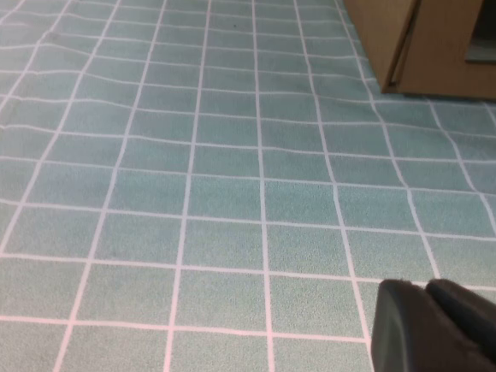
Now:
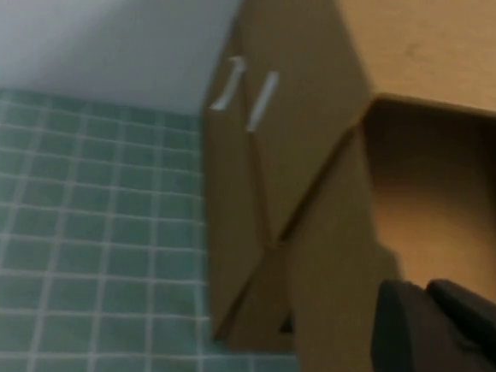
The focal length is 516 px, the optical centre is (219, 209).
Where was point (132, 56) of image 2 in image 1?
out of view
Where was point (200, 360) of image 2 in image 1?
[371, 102]
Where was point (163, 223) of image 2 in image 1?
[311, 23]
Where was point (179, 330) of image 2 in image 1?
[343, 84]
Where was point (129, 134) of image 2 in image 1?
out of view
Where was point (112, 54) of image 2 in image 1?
out of view
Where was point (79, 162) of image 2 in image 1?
out of view
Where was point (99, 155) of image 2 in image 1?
out of view
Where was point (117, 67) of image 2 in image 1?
out of view
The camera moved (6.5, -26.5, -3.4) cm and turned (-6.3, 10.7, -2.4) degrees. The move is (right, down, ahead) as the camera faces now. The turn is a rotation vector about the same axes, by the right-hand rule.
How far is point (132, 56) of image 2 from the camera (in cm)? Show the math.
In image 1: out of view, so can't triangulate
Depth by eye ≈ 61.6 cm
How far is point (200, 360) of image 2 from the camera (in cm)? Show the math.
In image 1: (371, 102)
Lens distortion: small
With the camera's turn undone = (371, 102) rotated by (6.3, -10.7, 2.4) degrees = (279, 51)
Parallax in y = 51 − 360 = -309 px
Pixels from centre = 51 − 209 = -158 px
Depth = (focal length × move down − pixels from centre × move ahead) ÷ parallax = (516 × (-26.5) − (-158) × (-3.4)) ÷ (-309) = (-13674 − 537.2) ÷ (-309) = -14211.2 ÷ (-309) = 46.0 cm
